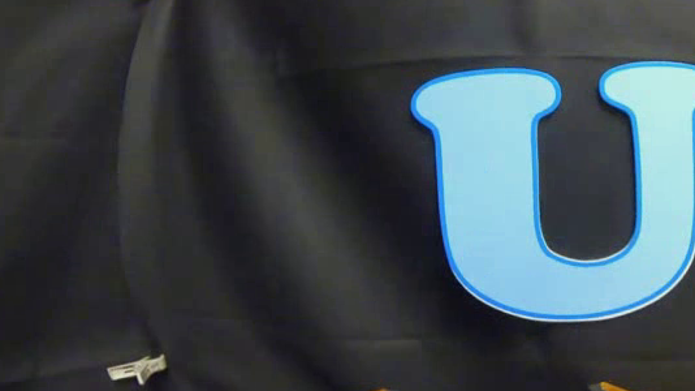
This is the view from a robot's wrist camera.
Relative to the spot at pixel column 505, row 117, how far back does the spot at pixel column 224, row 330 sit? 20.4 cm more distance.
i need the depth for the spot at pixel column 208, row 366 I'd estimate 61.1 cm.
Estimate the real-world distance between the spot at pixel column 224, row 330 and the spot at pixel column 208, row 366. Around 9.4 cm, point to point.
